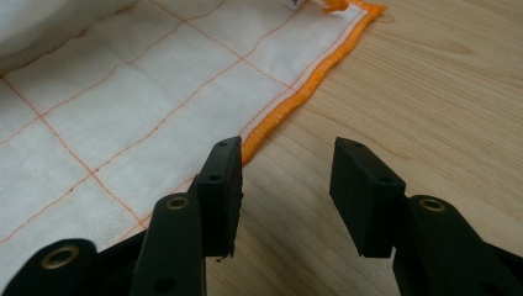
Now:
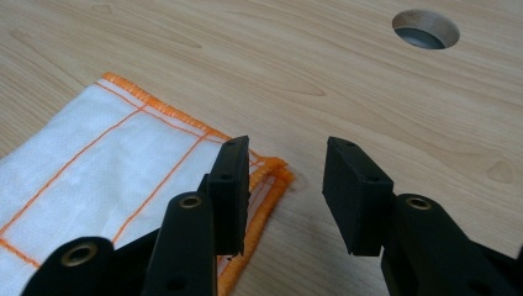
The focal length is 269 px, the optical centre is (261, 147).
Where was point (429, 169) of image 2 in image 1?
[496, 21]
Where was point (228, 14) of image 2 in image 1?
out of view
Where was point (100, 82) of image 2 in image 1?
out of view
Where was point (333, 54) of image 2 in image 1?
out of view
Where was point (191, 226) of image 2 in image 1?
on the gripper
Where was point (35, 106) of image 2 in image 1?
out of view
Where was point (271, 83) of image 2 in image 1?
out of view
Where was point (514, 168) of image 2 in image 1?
out of view
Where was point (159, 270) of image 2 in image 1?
on the gripper
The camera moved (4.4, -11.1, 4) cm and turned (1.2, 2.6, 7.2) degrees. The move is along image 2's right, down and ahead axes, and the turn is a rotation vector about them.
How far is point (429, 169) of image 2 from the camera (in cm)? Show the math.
Match in image 1: (496, 21)
Lens distortion: small
Without the rotation = (496, 21) rotated by (-1.2, -2.6, -7.2) degrees = (457, 6)
Shift in y = 6 − 169 = -163 px
Pixels from centre = 6 − 147 = -141 px
Depth = (focal length × move down − pixels from centre × move ahead) / shift = (269 × (-11.1) − (-141) × 4) / (-163) = (-2985.9 − (-564)) / (-163) = -2421.9 / (-163) = 14.9 cm
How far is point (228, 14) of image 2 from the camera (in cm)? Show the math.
Match in image 1: out of view, so can't triangulate
Depth ≈ 22.0 cm
